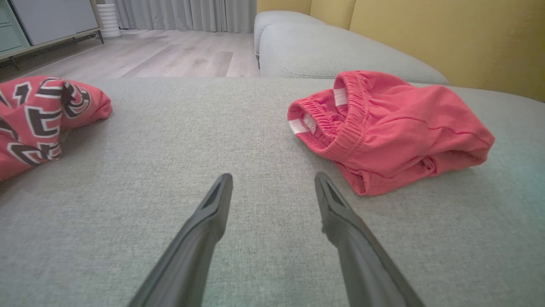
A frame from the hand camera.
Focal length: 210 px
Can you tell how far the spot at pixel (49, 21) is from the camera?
1.530 m
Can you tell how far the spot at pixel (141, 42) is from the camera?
2.306 m
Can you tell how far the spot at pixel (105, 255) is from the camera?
0.126 m
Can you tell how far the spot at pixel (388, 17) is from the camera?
1.009 m
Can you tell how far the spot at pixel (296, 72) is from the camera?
0.583 m
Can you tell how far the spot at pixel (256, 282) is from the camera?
0.121 m
